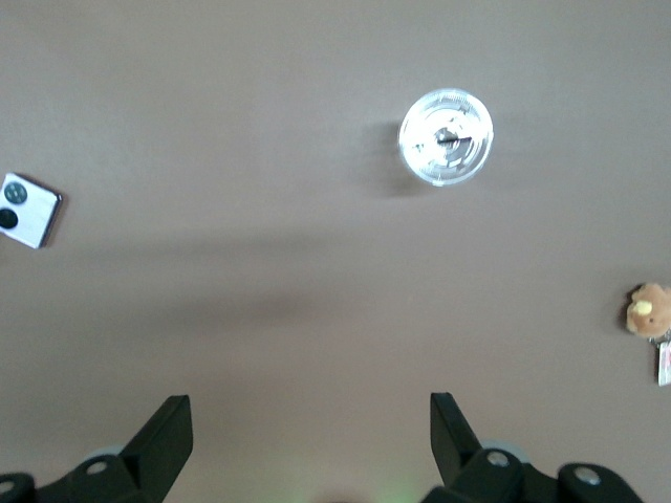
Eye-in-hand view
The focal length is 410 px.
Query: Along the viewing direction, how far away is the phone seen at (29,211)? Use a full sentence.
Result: Seen from the camera, the phone seen at (29,211) lies at a depth of 22.7 inches.
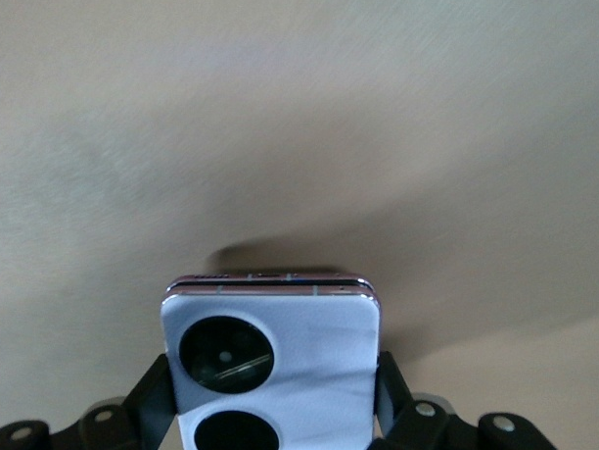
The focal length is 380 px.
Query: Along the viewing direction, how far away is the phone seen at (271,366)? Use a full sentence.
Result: Seen from the camera, the phone seen at (271,366) lies at a depth of 5.1 inches.
